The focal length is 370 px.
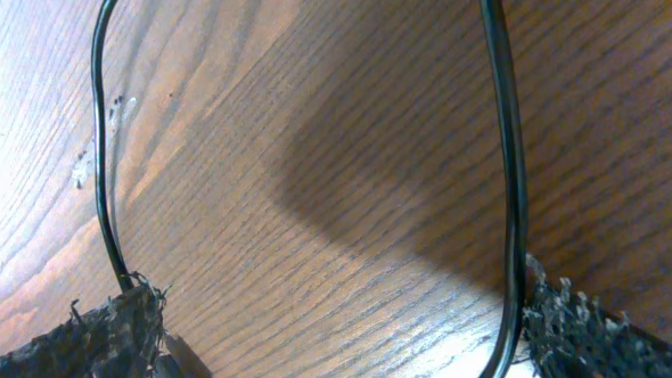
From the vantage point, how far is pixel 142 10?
183 mm

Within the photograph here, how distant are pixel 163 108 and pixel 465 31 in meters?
0.14

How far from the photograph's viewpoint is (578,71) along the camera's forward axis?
0.09m

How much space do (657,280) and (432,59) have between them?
79 millimetres

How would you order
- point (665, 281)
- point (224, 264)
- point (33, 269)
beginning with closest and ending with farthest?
point (665, 281), point (224, 264), point (33, 269)

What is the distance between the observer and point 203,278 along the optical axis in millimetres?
166

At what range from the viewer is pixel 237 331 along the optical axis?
156 mm

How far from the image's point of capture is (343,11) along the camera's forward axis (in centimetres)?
12.4

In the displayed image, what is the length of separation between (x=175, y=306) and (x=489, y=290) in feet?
0.47

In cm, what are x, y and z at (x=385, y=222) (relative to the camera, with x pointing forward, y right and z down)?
(11.9, 1.6, 1.1)

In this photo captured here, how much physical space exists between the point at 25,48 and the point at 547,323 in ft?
1.13

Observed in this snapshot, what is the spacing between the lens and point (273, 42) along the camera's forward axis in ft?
0.46

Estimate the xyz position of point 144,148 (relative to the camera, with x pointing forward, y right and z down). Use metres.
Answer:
(0.186, -0.097, -0.021)

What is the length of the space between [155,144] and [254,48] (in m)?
0.07

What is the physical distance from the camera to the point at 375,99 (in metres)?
0.12

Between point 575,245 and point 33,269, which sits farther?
point 33,269

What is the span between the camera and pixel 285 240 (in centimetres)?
14.1

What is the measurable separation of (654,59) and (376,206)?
7.8 cm

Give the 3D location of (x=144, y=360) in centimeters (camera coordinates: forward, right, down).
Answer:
(8.7, -4.6, 4.1)

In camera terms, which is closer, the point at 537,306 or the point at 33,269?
the point at 537,306

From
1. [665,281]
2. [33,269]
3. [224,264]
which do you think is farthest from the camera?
[33,269]

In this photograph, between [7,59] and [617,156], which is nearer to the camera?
[617,156]

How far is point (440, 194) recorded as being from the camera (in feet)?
0.36
